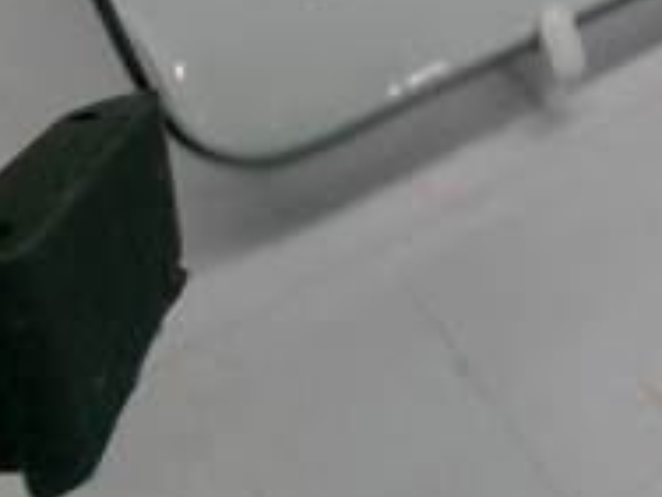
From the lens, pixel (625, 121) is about 9 inches away.
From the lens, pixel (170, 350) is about 8 inches away.
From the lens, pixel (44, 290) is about 3 inches away.
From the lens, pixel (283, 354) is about 8 inches away.
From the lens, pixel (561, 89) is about 10 inches away.
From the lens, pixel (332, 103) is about 8 inches away.
